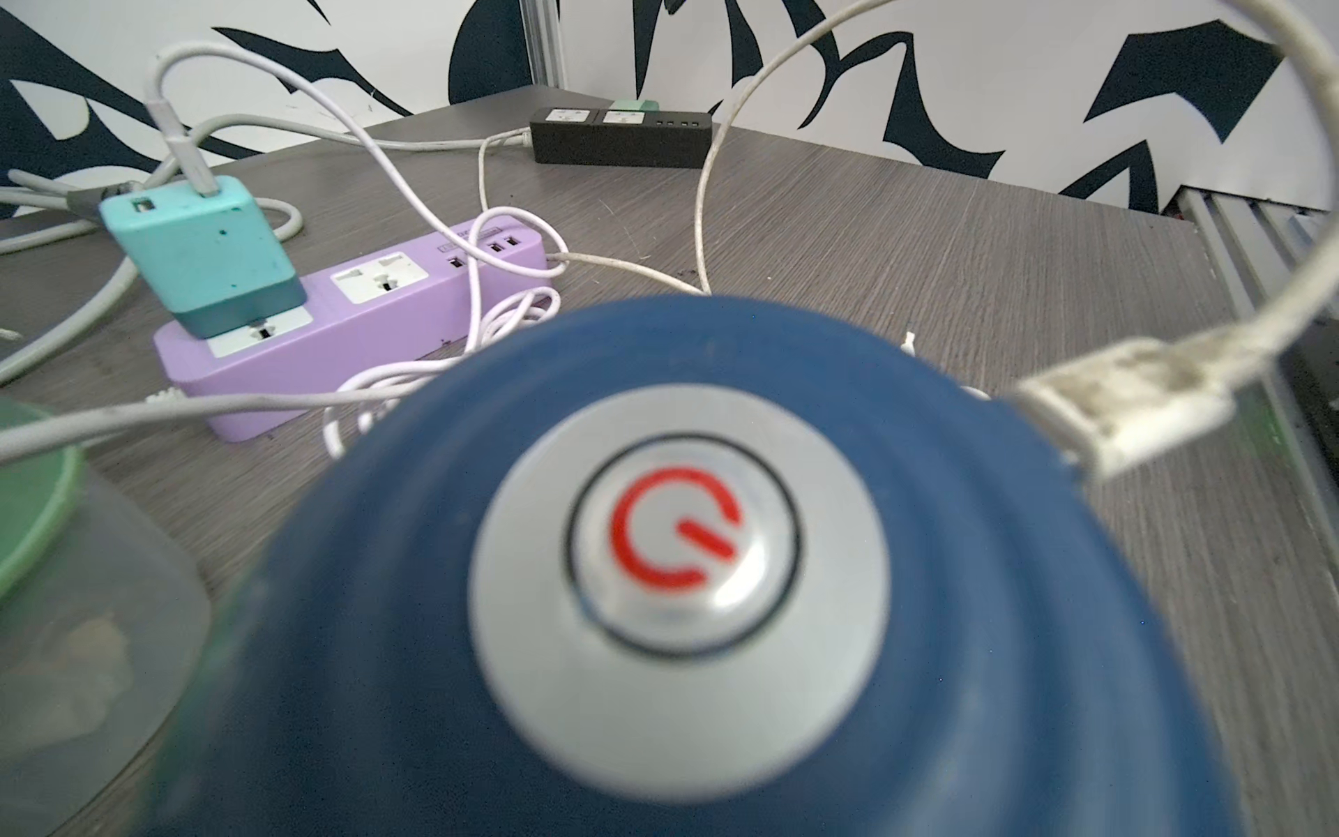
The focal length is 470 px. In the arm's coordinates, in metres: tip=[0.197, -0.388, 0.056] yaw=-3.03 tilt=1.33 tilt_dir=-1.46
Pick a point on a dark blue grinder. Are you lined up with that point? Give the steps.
Dark blue grinder: pixel (436, 688)
Going straight down, the gripper lands at: (678, 737)
Offset right in the image ~ -0.037 m
Offset up in the image ~ -0.013 m (measured in the arm's xy plane; from this camera angle, the point appears above the landing spot)
Image right, in the arm's axes = (cos(yaw), sin(yaw)) = (cos(-3.03), sin(-3.03)) = (-0.994, -0.111)
Image up, in the arm's axes = (-sin(yaw), cos(yaw)) = (0.111, -0.994)
Move = offset right * image right + offset up * image up = -0.037 * (-0.994, -0.111) + (-0.013) * (0.111, -0.994) = (0.035, 0.017) m
Target = tip + move = (0.197, -0.388) + (0.035, 0.017) = (0.232, -0.371) m
Distance to move = sqrt(0.035**2 + 0.017**2) = 0.039 m
Lined up (within 0.02 m)? 0.039 >= 0.02, so no
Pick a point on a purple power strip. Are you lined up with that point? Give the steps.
Purple power strip: pixel (376, 318)
Going straight down, the gripper lands at: (678, 737)
Offset right in the image ~ -0.134 m
Offset up in the image ~ 0.139 m
Image right, in the arm's axes = (cos(yaw), sin(yaw)) = (cos(-3.03), sin(-3.03)) = (-0.994, -0.111)
Image up, in the arm's axes = (-sin(yaw), cos(yaw)) = (0.111, -0.994)
Move = offset right * image right + offset up * image up = -0.134 * (-0.994, -0.111) + 0.139 * (0.111, -0.994) = (0.149, -0.123) m
Target = tip + move = (0.197, -0.388) + (0.149, -0.123) = (0.346, -0.511) m
Distance to move = sqrt(0.149**2 + (-0.123)**2) = 0.193 m
Lined up (within 0.02 m)? 0.193 >= 0.02, so no
